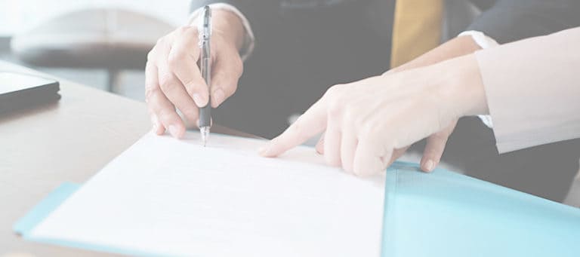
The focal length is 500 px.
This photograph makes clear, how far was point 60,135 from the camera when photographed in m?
0.66

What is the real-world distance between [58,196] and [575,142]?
0.88m

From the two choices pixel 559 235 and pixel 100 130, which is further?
pixel 100 130

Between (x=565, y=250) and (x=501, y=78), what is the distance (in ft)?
0.67

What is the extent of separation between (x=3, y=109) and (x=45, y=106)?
58mm

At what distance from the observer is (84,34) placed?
1.49 m

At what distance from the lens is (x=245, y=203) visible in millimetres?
496

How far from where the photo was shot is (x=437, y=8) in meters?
1.07

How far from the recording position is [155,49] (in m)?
0.75

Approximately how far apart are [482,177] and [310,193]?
23.9 inches

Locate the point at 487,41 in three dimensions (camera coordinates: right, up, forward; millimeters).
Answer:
(322, 143, 809)

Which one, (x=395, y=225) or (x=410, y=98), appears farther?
(x=410, y=98)

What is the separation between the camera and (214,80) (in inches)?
27.8

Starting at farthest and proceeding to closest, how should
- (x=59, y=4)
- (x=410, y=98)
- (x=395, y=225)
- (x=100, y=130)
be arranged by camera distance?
(x=59, y=4)
(x=100, y=130)
(x=410, y=98)
(x=395, y=225)

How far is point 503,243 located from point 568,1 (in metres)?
0.60

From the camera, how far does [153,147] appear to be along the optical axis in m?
0.62

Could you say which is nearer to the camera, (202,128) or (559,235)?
(559,235)

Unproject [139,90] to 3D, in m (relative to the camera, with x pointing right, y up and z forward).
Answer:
(-0.70, 0.18, 2.30)

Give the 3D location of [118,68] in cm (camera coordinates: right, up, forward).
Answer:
(-50, 17, 145)

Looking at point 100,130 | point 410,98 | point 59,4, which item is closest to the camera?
point 410,98

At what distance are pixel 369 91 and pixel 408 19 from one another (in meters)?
0.54

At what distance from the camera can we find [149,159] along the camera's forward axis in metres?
0.58

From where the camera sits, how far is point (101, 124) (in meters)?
0.70
